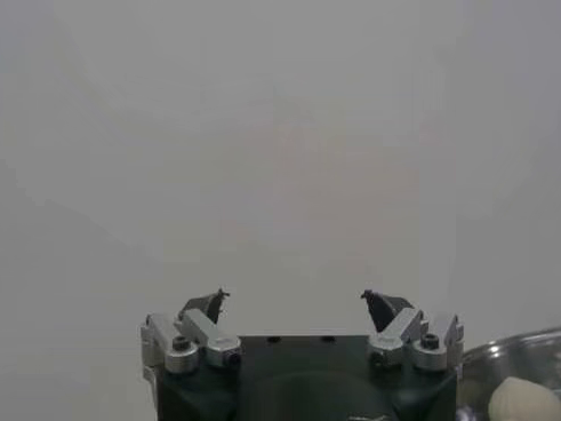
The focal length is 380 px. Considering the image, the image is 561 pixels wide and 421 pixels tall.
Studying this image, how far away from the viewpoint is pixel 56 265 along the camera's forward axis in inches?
24.11

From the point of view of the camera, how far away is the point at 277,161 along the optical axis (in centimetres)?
64.2

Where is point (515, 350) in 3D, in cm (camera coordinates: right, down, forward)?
(30.2, 17.9, 48.1)

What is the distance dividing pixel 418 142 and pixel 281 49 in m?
0.285

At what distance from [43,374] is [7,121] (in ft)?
1.373

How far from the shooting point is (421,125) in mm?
658

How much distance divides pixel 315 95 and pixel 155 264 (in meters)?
0.394

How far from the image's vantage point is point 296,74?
64.4cm

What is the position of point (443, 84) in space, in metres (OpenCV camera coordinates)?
(0.286, -0.221, 0.659)

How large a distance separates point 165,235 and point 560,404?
577mm

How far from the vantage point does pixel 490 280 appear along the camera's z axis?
2.206ft

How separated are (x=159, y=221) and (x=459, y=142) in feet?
1.769

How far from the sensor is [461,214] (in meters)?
0.676

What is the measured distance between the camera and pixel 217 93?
633 mm

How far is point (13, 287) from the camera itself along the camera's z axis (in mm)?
606

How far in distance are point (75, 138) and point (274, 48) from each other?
1.198ft

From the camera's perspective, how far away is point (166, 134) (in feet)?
2.057

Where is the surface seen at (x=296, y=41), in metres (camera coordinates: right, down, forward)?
(0.027, -0.288, 0.642)
